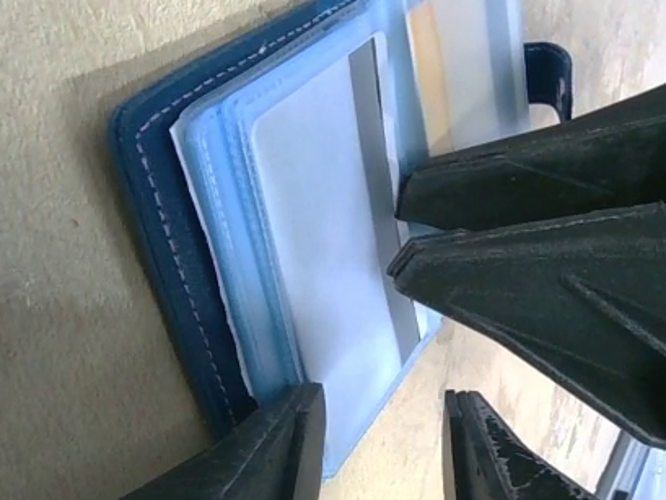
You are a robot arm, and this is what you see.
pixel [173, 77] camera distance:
0.119 m
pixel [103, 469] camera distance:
0.121 m
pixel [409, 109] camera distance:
0.172 m
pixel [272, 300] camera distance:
0.136 m
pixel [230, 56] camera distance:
0.128 m
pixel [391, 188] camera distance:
0.171 m
